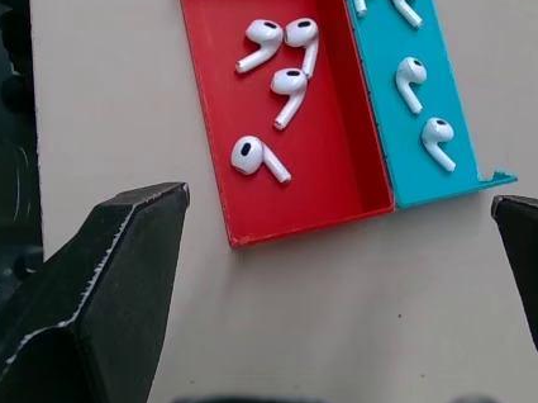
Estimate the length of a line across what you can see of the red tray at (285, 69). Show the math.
Physical size ≈ 7.8 cm
Edges: (199, 88), (357, 54)
Size in the image = √((357 - 199)² + (88 - 54)²) = 162 px
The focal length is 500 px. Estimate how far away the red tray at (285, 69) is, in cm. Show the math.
Depth = focal length · physical size / size in the image = 500 · 7.8 / 162 = 24.1 cm
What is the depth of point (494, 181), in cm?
25.5
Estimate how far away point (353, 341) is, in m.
0.238
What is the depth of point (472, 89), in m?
0.289
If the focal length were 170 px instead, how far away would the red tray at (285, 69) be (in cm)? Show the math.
Depth = focal length · physical size / size in the image = 170 · 7.8 / 162 = 8.2 cm
